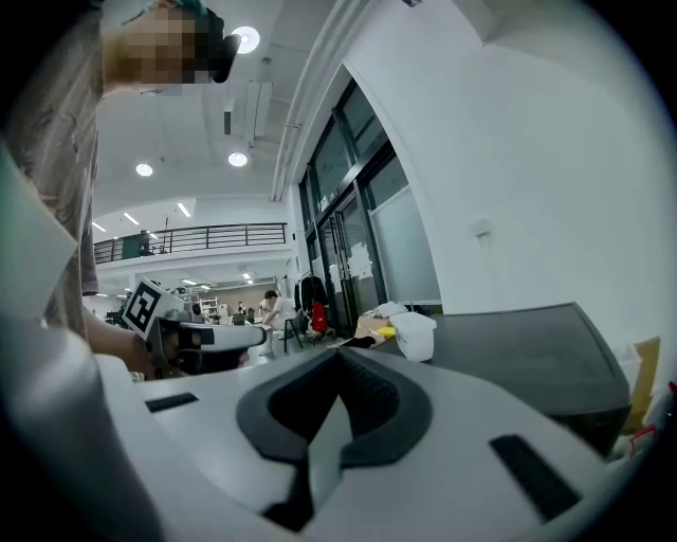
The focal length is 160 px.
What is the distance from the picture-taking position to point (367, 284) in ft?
7.657

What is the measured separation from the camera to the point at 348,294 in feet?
9.004

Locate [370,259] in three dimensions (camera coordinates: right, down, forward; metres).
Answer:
(0.456, -0.118, 2.155)

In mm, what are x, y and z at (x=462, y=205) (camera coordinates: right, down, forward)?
(782, -391, 807)

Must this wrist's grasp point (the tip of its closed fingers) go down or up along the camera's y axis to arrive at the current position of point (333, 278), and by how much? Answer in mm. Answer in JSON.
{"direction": "down", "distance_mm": 168}

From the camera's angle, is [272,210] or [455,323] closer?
[455,323]

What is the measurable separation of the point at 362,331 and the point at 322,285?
1971 millimetres

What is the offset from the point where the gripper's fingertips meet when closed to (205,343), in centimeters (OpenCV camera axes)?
(-13.8, 3.0, 3.0)

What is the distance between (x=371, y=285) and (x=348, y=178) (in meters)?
1.687

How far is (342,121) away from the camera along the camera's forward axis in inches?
95.51

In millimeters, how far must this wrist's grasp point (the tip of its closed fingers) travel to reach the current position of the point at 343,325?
3216

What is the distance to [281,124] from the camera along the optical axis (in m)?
3.133

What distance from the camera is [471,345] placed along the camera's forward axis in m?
0.306

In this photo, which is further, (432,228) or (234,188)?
(234,188)

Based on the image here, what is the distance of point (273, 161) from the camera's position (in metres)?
4.256

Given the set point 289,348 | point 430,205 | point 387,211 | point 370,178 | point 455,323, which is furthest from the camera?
point 289,348

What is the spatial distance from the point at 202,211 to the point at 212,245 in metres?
1.274

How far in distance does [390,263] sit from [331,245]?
1.643 meters

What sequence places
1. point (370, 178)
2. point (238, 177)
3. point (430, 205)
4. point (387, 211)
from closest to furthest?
point (430, 205)
point (387, 211)
point (370, 178)
point (238, 177)

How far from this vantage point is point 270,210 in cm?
524.7

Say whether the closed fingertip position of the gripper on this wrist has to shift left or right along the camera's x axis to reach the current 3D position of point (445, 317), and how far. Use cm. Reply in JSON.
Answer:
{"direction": "right", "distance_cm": 48.4}

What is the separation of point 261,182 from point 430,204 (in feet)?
18.900

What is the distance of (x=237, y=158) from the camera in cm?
349.5

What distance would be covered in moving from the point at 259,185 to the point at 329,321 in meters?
5.077

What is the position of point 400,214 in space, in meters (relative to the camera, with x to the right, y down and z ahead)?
(0.708, -0.610, 1.676)

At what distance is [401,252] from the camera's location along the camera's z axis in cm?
172.9
